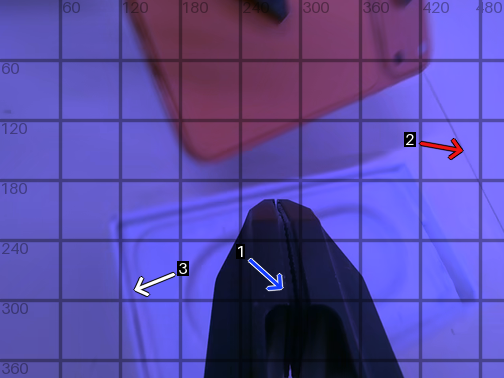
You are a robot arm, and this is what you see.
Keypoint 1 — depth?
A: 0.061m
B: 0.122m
A
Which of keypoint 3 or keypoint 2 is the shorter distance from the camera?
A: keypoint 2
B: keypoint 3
B
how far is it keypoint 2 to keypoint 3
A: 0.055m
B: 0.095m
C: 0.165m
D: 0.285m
D
